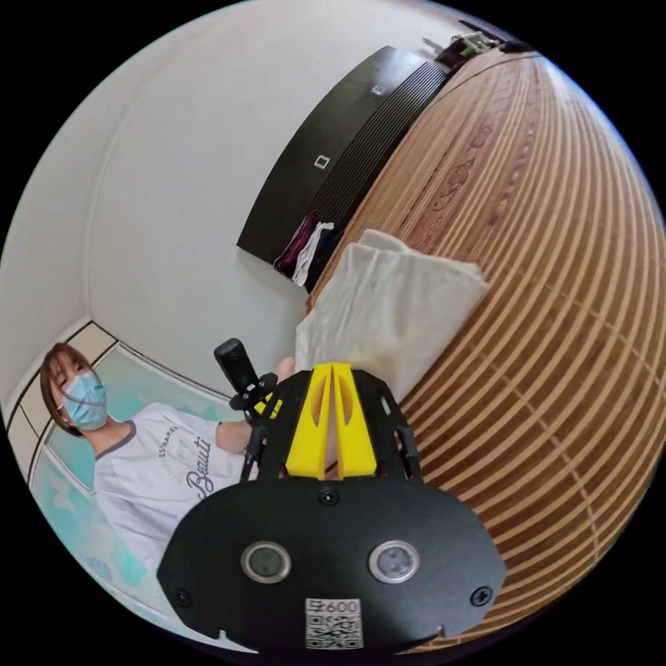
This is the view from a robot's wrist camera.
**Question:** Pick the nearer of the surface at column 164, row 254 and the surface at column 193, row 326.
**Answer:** the surface at column 164, row 254

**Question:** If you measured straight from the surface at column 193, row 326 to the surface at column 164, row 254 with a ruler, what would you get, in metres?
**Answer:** 0.86 meters

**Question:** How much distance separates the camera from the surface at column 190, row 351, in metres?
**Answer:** 2.11 meters

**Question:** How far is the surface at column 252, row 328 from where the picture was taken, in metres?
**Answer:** 1.94 meters

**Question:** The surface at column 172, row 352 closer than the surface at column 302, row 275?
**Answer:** no

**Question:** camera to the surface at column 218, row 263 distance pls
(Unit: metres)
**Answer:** 1.55 meters

